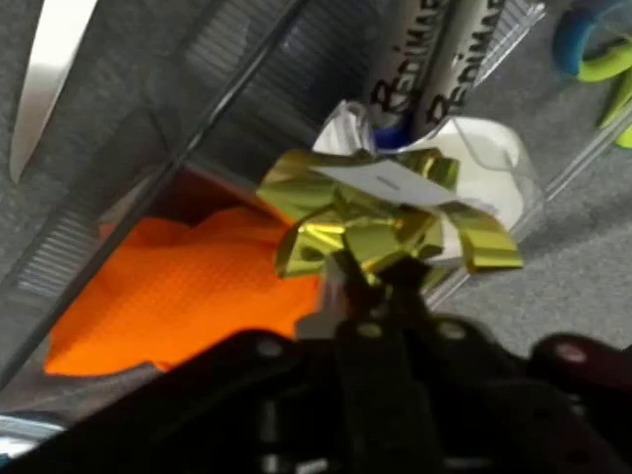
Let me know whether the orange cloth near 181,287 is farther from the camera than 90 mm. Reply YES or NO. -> YES.
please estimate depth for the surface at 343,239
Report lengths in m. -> About 0.162 m.
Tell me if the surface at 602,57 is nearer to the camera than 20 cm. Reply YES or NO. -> NO.
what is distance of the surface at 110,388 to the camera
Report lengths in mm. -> About 236 mm.
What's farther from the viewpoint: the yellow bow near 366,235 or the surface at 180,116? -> The surface at 180,116.
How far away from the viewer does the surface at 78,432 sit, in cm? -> About 9.5 cm.
